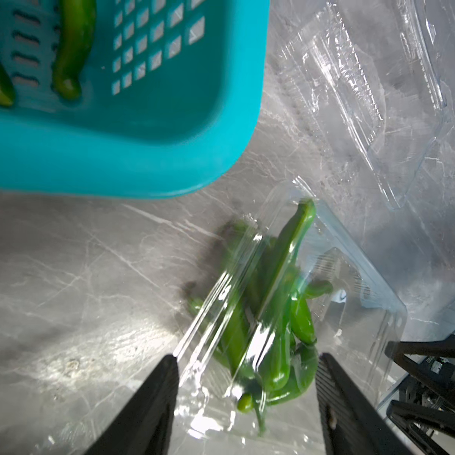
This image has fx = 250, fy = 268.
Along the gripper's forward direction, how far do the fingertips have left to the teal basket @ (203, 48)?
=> 27 millimetres or so.
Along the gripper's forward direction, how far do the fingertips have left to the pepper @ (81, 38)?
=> 77 millimetres or so.
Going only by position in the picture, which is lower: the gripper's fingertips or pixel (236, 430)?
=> Pixel (236, 430) is lower in the picture.
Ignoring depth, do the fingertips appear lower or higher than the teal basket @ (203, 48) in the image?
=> In the image, the fingertips appear lower than the teal basket @ (203, 48).
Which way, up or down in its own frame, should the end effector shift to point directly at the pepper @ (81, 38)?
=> Shift up.
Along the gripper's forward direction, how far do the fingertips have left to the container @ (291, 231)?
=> 73 millimetres or so.
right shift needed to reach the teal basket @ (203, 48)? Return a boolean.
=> False
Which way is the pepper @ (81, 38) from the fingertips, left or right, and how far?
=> 76 millimetres left, more or less.
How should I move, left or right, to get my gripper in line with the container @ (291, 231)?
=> My answer: right.
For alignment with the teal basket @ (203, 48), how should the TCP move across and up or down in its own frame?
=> Go 14 millimetres left and 97 millimetres up.
